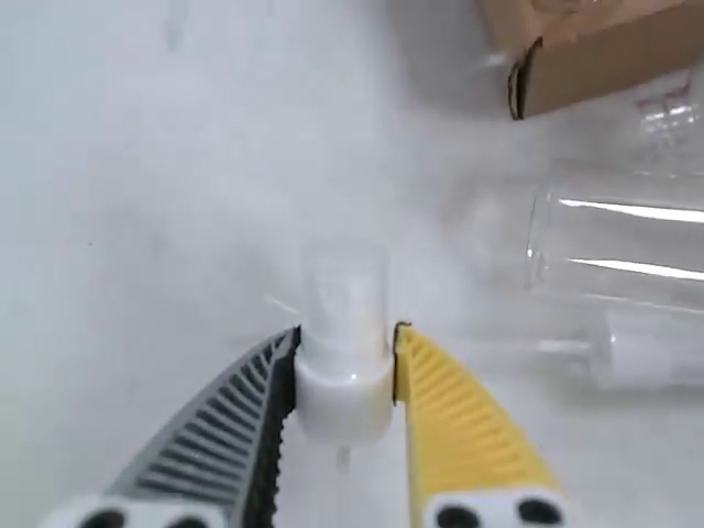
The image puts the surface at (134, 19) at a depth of 22.5 centimetres.
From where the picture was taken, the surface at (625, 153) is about 17.0 centimetres away.
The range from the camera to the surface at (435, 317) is 17.8 centimetres.
